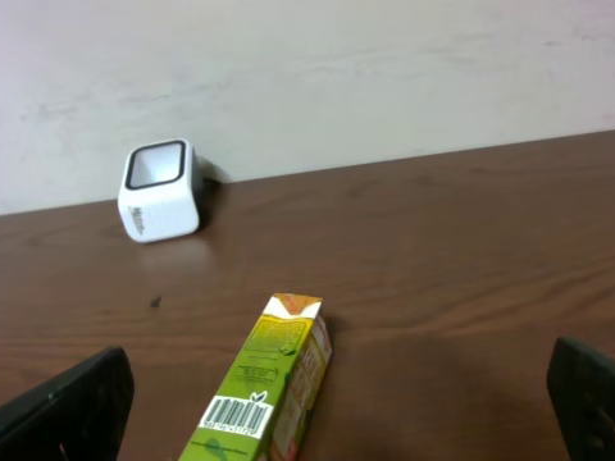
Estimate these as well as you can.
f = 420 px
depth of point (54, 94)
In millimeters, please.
587 millimetres.

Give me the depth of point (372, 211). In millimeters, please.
490 millimetres.

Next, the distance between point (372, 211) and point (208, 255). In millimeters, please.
195 millimetres.

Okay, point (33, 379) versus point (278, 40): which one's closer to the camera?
Point (33, 379).

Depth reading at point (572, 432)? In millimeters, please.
83 millimetres.

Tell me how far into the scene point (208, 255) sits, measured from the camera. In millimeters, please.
475 millimetres.

